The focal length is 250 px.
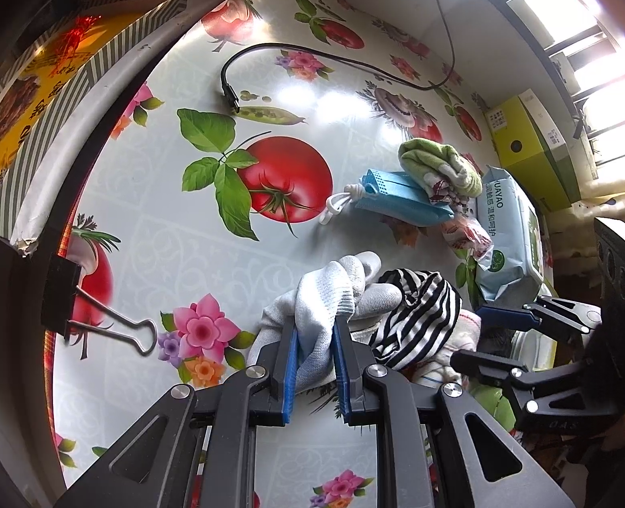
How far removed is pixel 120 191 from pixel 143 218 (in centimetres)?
2.8

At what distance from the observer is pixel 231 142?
6.10 inches

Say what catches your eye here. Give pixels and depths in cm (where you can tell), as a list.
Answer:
- black-and-white striped cloth (423,309): 15.5 cm
- white knit glove (326,301): 11.6 cm
- yellow-green box (531,144)
- binder clip (110,317): 10.9 cm
- black cable (314,52)

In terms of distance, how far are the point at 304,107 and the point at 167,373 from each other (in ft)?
0.723

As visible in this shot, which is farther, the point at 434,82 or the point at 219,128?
the point at 434,82

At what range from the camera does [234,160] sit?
0.506 ft

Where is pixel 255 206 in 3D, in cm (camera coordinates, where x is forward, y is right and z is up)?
(15.5, -3.7, 3.1)

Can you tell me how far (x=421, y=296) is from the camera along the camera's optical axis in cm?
15.9

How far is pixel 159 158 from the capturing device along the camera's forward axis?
134mm

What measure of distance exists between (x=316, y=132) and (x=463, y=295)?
0.211m

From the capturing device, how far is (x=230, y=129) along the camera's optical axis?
156mm

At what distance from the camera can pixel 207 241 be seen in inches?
5.54

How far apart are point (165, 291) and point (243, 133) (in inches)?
4.71

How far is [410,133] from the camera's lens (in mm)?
229

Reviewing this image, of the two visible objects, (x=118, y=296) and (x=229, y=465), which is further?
(x=118, y=296)

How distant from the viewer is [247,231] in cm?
15.1

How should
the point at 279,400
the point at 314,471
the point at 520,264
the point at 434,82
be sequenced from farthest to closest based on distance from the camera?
1. the point at 434,82
2. the point at 520,264
3. the point at 314,471
4. the point at 279,400

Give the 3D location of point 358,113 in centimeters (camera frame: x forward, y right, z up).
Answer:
(20.5, 4.4, 13.3)
